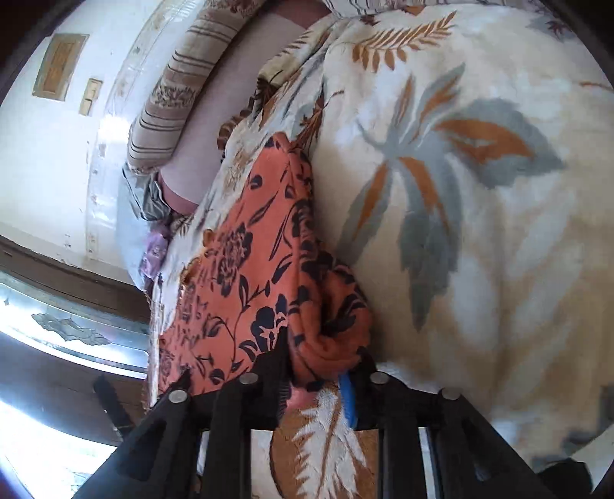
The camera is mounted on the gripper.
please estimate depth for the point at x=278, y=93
roughly 40.3 cm
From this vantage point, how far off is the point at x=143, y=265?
roughly 79.4 cm
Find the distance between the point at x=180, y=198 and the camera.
roughly 66.4 cm
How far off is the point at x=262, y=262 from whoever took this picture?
roughly 16.6 cm
